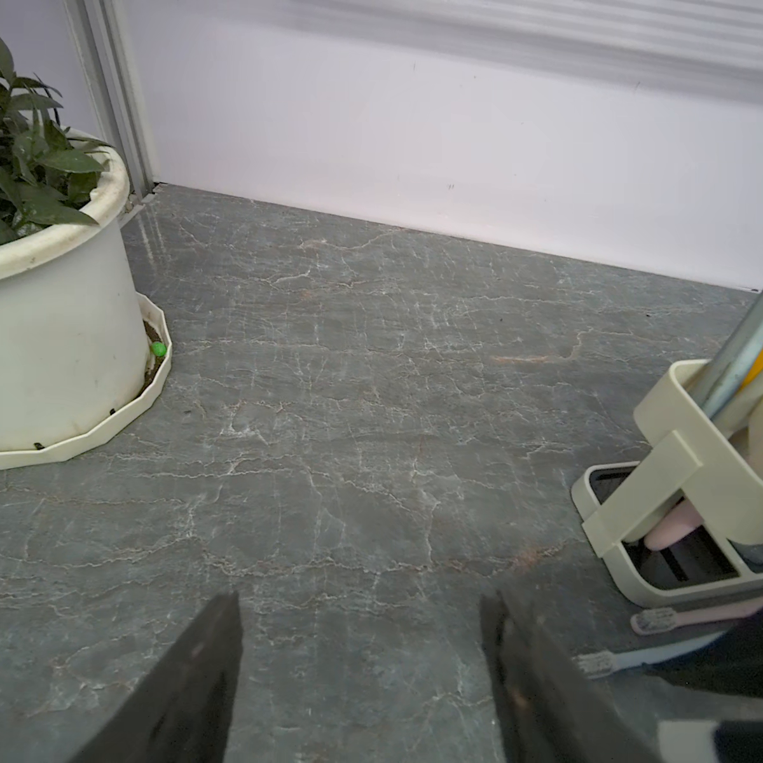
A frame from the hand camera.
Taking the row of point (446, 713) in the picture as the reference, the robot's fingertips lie above it.
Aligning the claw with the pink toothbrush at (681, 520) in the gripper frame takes 17.6cm to the right and 8.1cm down.
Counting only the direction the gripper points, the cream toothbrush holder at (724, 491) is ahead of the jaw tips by 8.9cm.
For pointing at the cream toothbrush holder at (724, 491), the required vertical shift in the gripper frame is down.
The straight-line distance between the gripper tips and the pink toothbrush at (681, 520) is 22.4cm.
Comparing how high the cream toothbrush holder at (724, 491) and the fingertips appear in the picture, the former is higher.
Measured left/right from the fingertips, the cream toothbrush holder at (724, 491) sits 16.7cm to the right.
